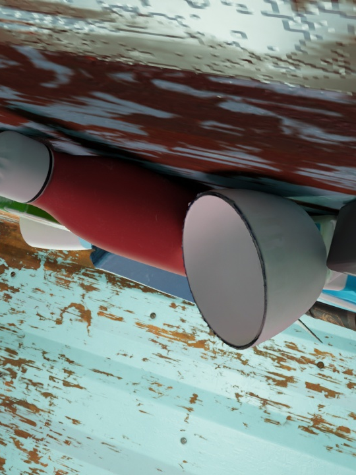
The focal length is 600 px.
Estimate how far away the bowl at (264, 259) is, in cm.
44.1
